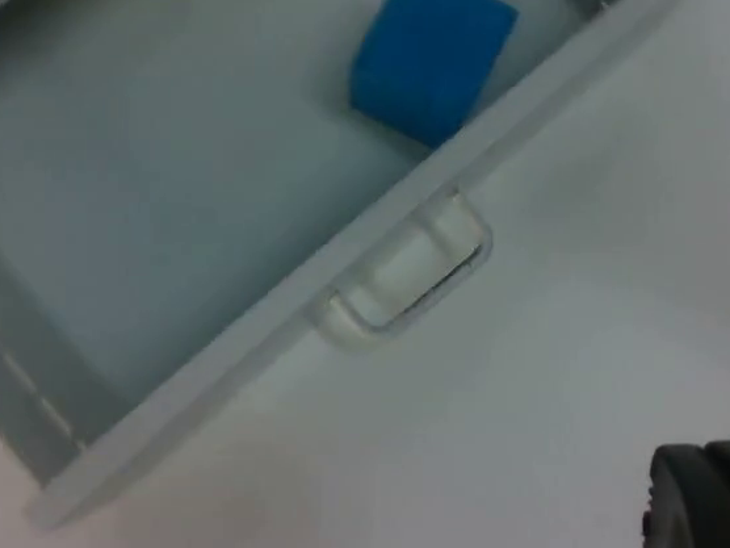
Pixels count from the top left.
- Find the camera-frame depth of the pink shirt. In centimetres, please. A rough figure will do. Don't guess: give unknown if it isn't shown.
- unknown
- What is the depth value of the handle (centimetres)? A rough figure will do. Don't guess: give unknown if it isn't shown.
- Approx. 35 centimeters
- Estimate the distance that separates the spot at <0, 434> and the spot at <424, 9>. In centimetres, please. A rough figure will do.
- Approx. 26 centimeters
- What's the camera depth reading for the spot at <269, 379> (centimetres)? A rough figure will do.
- Approx. 35 centimeters
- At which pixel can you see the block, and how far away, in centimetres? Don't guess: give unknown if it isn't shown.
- <431, 51>, 33 centimeters
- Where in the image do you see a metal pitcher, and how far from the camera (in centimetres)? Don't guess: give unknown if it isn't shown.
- unknown
